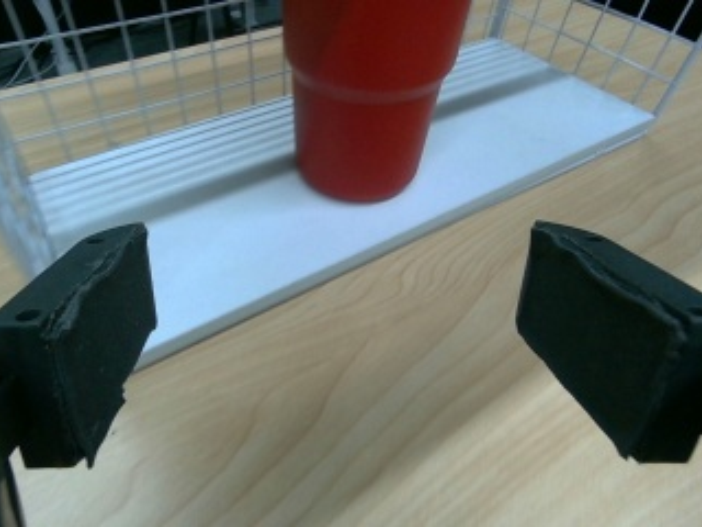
(1) The red cup @ (371, 99) — depth? In cm, please. Leave out the unit.
Solution: 23.4
(2) I need the actual distance from point (494, 277) to the red cup @ (371, 99), not the on-screen one. In cm, please. Leave out the unit.
Solution: 11.6
(3) Please give distance of the white shelf @ (202, 240) from point (347, 359). In cm, please. Leave out the unit.
Solution: 10.2
(4) Quick one: point (448, 490) or point (336, 284), which is farther out from the camera?
Solution: point (336, 284)
(5) Kindly provide the distance between point (336, 284) and point (290, 163). In cm, please. Leave out the unit.
Solution: 9.6
